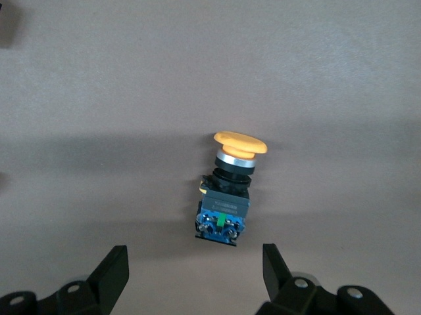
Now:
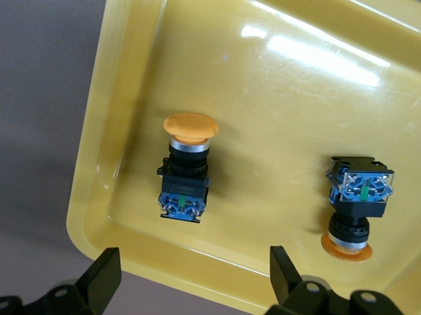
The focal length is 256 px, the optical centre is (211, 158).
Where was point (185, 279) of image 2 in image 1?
out of view
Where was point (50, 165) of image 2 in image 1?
[408, 115]
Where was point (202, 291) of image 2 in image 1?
out of view
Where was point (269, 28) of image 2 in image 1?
out of view
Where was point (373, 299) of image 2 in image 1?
on the gripper
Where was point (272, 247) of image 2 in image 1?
on the gripper
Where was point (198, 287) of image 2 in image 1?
out of view
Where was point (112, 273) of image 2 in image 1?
on the gripper
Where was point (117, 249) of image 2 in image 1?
on the gripper
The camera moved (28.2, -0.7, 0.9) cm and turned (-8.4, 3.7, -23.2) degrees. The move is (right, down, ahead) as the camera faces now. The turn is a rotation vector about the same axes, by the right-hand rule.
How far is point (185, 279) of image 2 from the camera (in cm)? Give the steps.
Match in image 1: out of view, so can't triangulate
Depth by eye ≈ 21.7 cm
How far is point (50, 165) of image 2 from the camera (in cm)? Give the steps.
Match in image 1: (408, 115)
Lens distortion: small
Corrected for the turn = (408, 115) rotated by (8.4, -3.7, 23.2) degrees = (394, 156)
Shift in x = 394 - 50 = 344 px
Pixels from centre = 394 - 211 = 183 px
Depth = (focal length × move right - pixels from centre × move ahead) / shift = (256 × 28.2 - 183 × 0.9) / 344 = (7219.2 - 164.7) / 344 = 7054.5 / 344 = 20.5 cm
